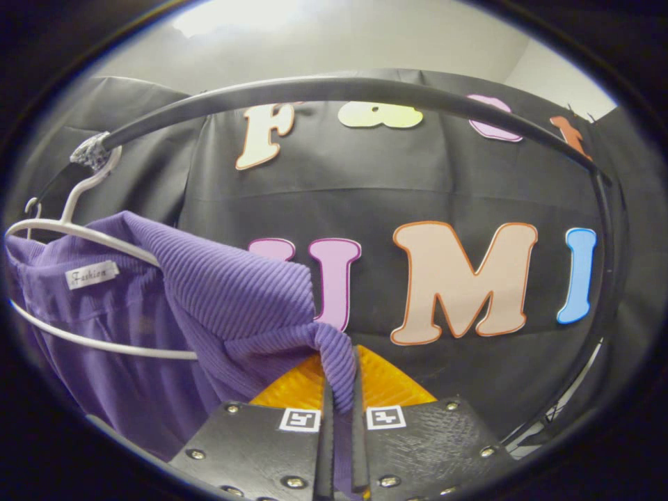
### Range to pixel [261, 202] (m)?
Close to 0.565 m.

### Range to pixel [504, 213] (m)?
Close to 0.394 m.

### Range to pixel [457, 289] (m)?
Close to 0.403 m.

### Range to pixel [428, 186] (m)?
Close to 0.444 m.

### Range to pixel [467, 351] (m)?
Close to 0.403 m.

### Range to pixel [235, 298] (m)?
Close to 0.105 m.

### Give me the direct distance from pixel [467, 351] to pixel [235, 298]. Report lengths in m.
Around 0.526 m.

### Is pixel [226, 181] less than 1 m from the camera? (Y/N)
Y

